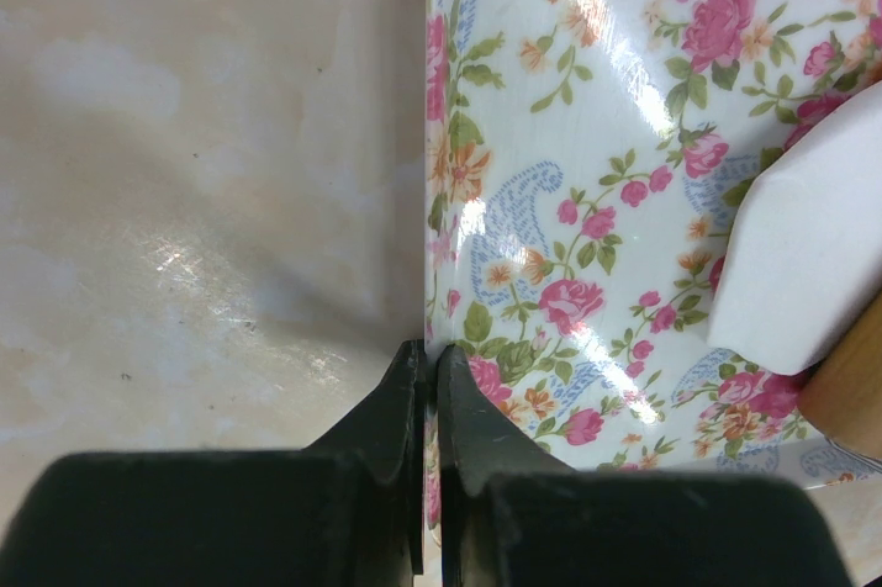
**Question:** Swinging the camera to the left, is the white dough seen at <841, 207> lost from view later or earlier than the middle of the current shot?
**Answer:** Earlier

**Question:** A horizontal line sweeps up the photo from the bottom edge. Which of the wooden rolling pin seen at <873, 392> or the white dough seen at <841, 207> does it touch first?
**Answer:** The wooden rolling pin

